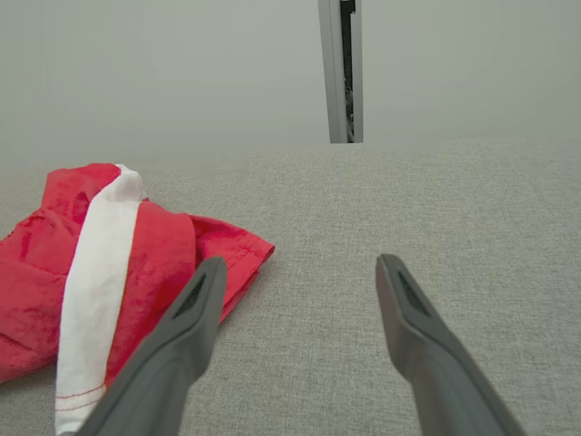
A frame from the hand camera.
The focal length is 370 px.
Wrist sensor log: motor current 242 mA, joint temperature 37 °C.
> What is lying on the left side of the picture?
It is a crumpled piece of red fabric with a white stripe.
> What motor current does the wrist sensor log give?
The motor current is 242 mA.
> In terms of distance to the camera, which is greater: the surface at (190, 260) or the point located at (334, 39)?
the point located at (334, 39)
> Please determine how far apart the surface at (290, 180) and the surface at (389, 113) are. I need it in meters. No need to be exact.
0.43m
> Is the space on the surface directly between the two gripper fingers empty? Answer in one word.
Yes
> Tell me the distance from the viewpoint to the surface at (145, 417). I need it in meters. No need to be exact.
0.06m
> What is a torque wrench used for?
A torque wrench is used to tighten nuts and bolts to a set amount of turning force.
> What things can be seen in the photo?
There is a piece of red and white fabric, a grey textured surface, two dark gripper fingers, and a pale panelled background with a metallic strip.
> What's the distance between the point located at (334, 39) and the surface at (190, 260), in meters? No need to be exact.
0.56m
